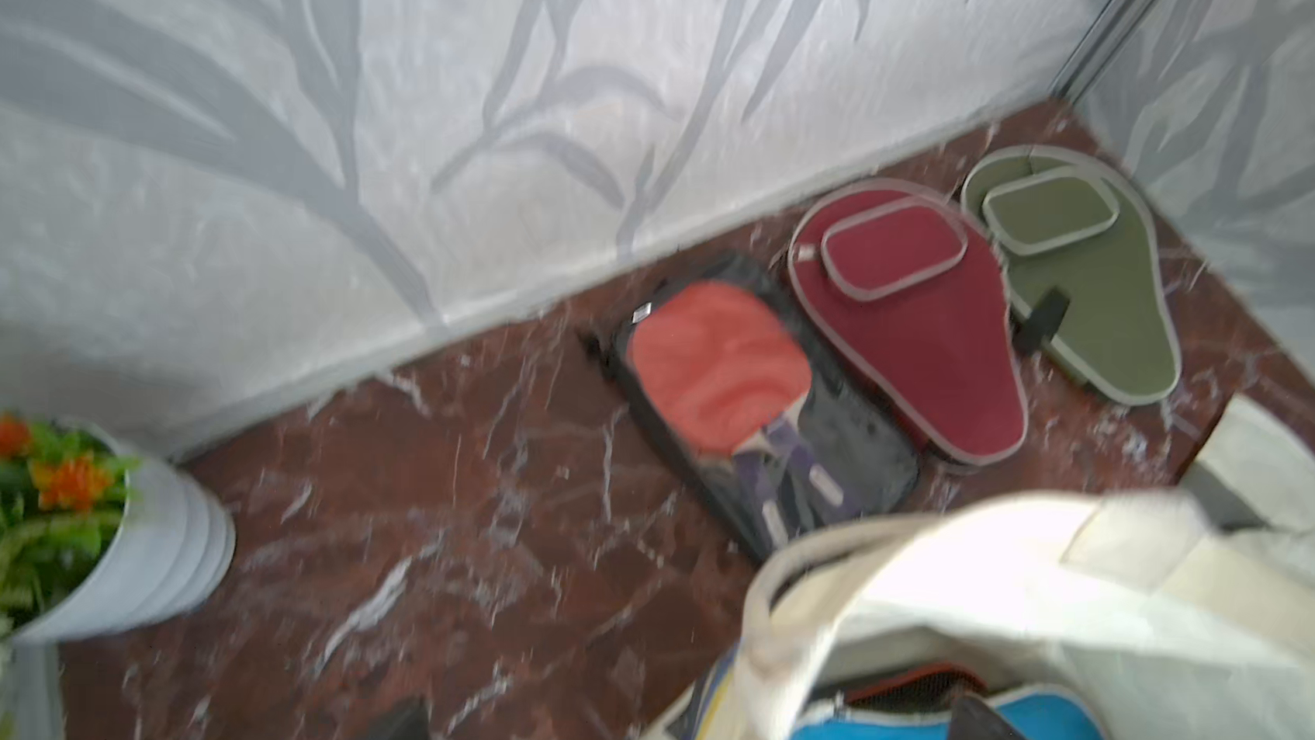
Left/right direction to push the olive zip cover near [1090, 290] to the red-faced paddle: left.
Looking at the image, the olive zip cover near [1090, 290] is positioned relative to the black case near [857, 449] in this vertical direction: up.
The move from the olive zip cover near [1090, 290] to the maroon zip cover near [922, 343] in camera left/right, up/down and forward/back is 7.6 in to the left, 2.3 in down and 2.0 in back.
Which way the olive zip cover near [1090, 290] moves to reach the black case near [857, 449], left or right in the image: left.
